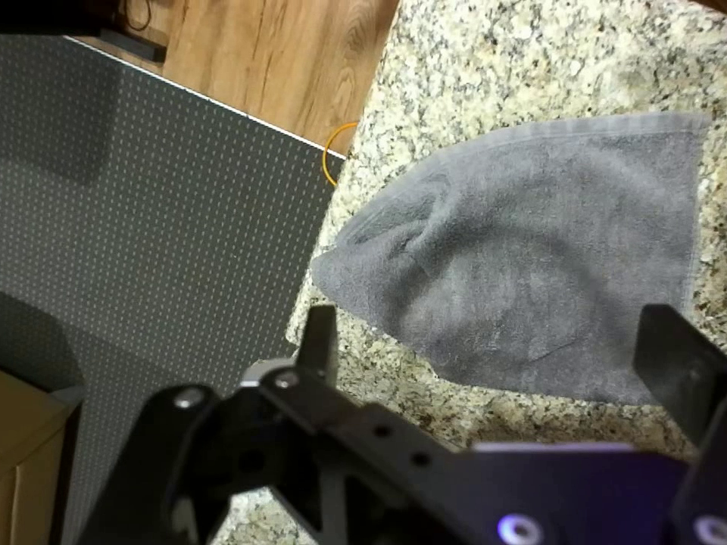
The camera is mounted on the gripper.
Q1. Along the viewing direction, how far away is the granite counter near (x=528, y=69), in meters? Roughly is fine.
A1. 0.5m

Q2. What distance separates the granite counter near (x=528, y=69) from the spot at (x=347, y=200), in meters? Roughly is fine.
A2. 0.2m

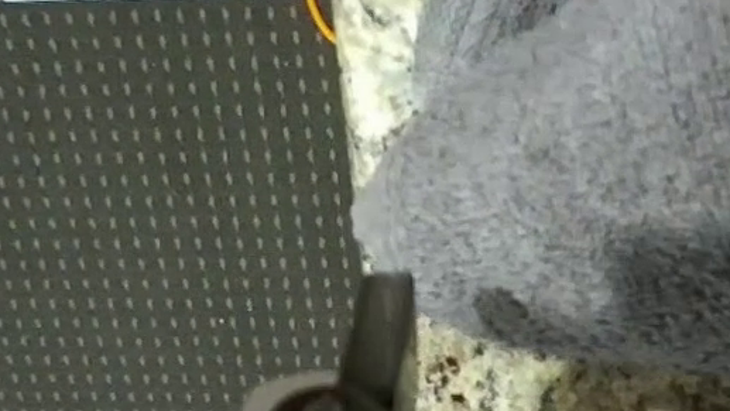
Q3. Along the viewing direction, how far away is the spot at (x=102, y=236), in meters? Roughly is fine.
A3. 1.3m

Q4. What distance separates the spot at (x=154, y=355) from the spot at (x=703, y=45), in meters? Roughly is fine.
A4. 1.2m

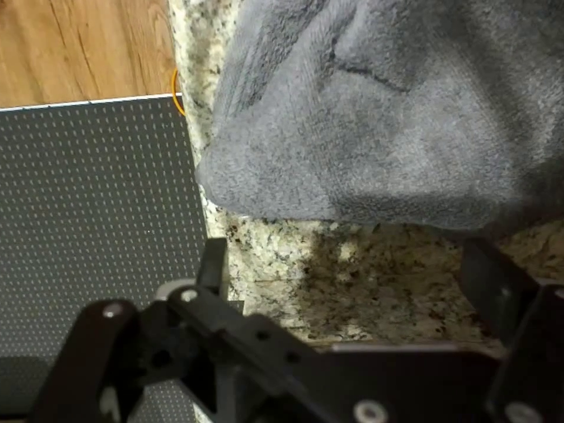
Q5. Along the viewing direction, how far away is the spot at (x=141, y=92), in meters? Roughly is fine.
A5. 1.1m

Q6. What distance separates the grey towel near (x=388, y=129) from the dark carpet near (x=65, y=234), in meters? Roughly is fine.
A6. 1.3m

